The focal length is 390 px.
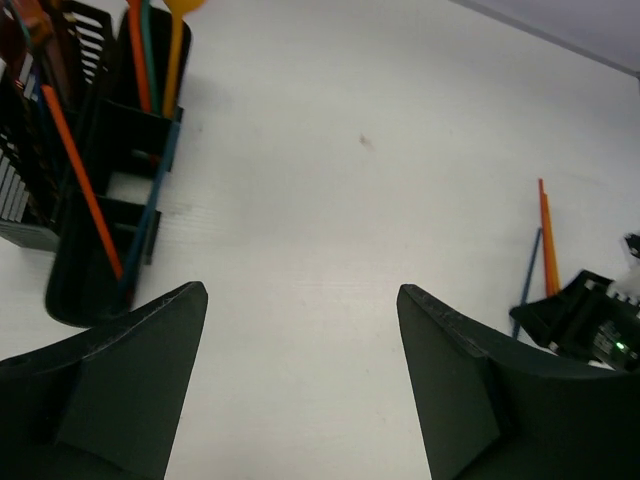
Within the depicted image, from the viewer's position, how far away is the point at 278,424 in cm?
37.1

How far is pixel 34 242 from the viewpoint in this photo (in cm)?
28.4

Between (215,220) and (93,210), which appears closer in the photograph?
(93,210)

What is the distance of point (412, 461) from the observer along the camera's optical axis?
0.419 metres

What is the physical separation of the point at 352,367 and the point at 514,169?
0.377 meters

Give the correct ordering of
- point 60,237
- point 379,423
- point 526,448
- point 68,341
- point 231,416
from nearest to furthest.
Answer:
point 526,448 < point 68,341 < point 60,237 < point 231,416 < point 379,423

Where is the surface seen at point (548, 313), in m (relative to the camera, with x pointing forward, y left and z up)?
(0.453, -0.272, -0.079)

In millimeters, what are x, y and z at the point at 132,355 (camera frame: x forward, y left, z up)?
(92, 43, -26)

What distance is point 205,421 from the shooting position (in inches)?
13.68

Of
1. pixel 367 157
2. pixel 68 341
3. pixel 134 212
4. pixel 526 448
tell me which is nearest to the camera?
pixel 526 448

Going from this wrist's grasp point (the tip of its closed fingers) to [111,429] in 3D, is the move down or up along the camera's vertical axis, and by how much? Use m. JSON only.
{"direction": "down", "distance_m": 0.022}

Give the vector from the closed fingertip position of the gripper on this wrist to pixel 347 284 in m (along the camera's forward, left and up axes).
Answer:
(0.276, -0.040, -0.025)

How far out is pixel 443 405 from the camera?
0.322 feet

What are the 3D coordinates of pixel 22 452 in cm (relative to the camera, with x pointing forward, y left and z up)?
(6.2, 4.7, -3.3)

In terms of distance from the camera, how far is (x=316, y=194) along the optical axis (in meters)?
0.430

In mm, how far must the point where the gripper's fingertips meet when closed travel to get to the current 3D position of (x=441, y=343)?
63

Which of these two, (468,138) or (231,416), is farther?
(468,138)

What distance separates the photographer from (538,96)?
616 millimetres

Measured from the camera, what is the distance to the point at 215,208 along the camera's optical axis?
384 millimetres

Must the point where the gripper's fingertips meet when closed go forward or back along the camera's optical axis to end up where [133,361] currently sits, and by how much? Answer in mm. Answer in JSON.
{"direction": "back", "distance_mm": 57}

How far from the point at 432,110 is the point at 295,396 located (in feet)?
1.304

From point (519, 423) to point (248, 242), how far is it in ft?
1.134

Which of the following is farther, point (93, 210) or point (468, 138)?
point (468, 138)

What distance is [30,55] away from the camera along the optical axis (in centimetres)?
22.1

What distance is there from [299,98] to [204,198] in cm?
16.3

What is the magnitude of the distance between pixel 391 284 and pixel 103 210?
302 millimetres

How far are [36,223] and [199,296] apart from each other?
0.231m
